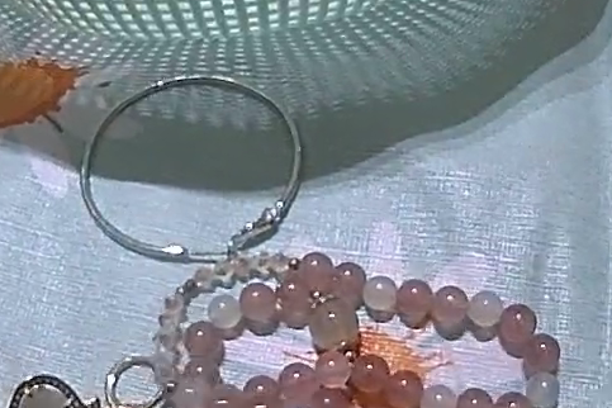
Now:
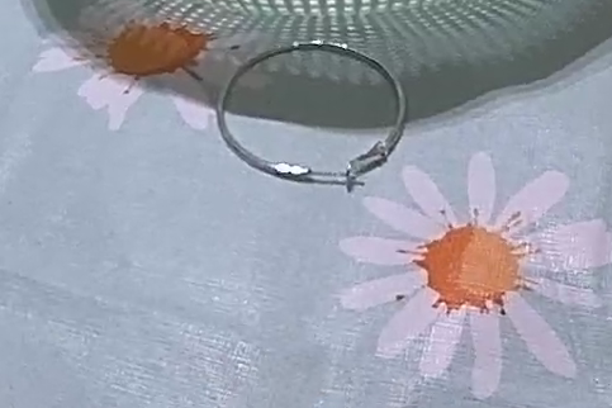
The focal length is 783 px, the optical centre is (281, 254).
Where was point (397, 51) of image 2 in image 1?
[292, 83]
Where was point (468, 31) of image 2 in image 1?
[379, 58]
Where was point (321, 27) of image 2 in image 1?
[205, 55]
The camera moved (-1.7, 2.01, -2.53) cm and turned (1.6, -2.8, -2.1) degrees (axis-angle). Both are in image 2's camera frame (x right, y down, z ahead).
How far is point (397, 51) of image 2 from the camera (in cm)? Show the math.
In image 1: (292, 83)
Lens distortion: too large to triangulate
Depth by eye ≈ 19.0 cm
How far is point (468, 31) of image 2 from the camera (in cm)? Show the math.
In image 1: (379, 58)
Lens distortion: too large to triangulate
Depth by eye ≈ 19.2 cm
